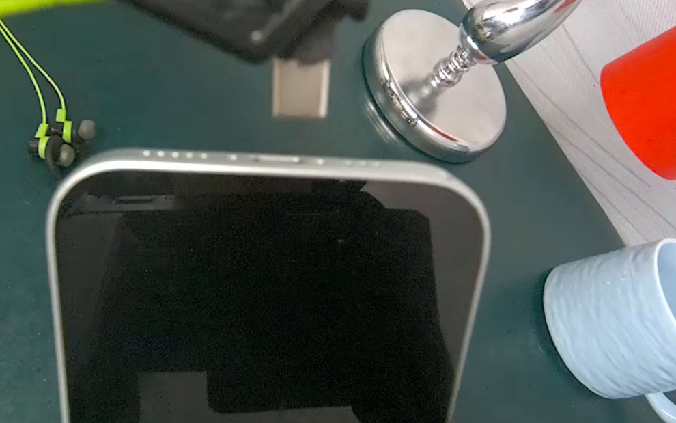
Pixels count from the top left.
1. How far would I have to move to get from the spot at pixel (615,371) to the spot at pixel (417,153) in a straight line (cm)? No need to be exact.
Approximately 21cm
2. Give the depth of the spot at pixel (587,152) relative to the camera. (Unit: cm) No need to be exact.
Approximately 57cm
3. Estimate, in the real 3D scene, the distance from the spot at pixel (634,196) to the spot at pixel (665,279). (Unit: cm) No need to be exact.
Approximately 16cm
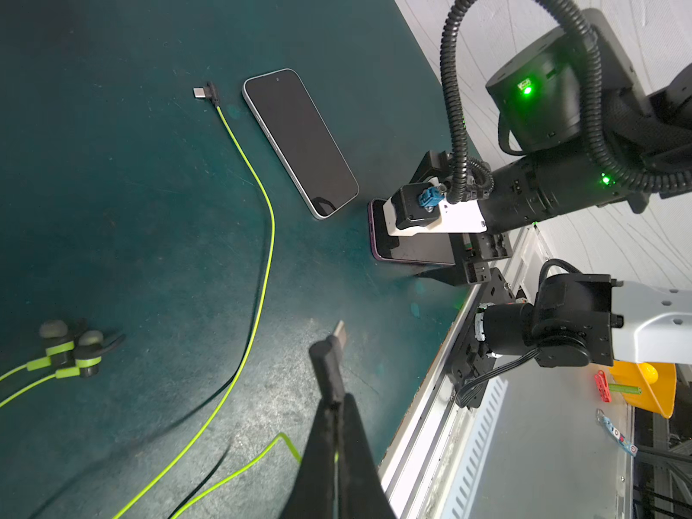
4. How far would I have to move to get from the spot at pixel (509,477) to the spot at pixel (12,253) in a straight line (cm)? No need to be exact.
Approximately 55cm
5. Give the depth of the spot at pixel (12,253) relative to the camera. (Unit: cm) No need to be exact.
Approximately 17cm
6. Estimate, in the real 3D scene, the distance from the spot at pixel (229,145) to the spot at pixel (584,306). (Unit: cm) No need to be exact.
Approximately 39cm
